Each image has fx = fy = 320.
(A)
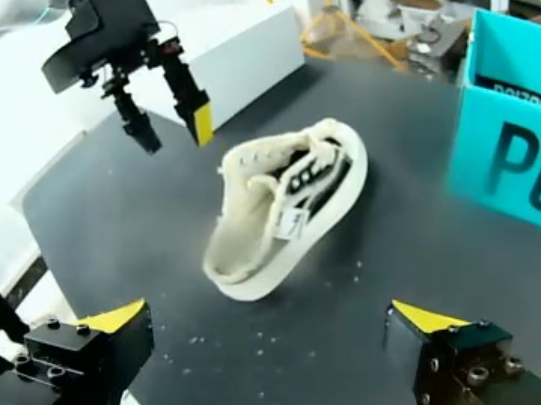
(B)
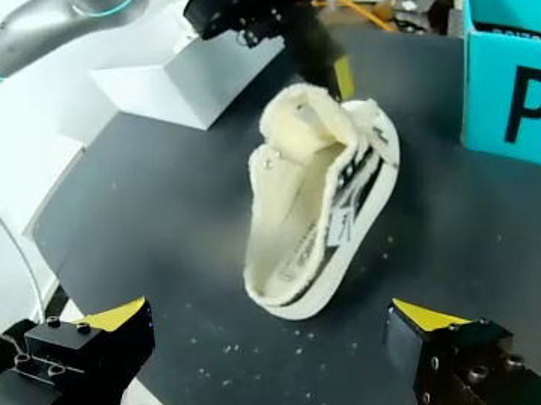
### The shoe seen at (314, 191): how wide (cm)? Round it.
~13cm

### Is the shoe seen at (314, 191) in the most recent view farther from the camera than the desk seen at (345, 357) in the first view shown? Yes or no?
yes

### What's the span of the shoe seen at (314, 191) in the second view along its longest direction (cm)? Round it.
~20cm

